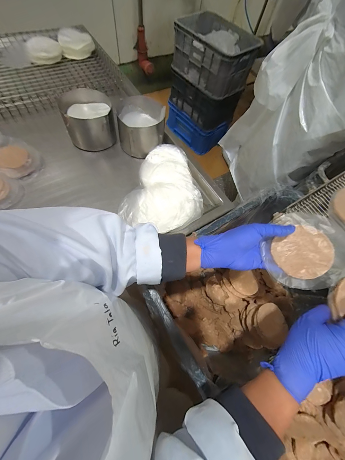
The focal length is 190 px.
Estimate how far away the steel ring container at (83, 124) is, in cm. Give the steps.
Edges: (87, 88), (87, 151)
True size: about 19.3 cm
Size in pixels = 151 - 88 = 63 px
Depth = focal length * true size / size in pixels = 190 * 19.3 / 63 = 58.2 cm
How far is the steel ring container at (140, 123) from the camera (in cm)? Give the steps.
Edges: (140, 95), (140, 158)
True size: about 19.8 cm
Size in pixels = 158 - 95 = 63 px
Depth = focal length * true size / size in pixels = 190 * 19.8 / 63 = 59.7 cm
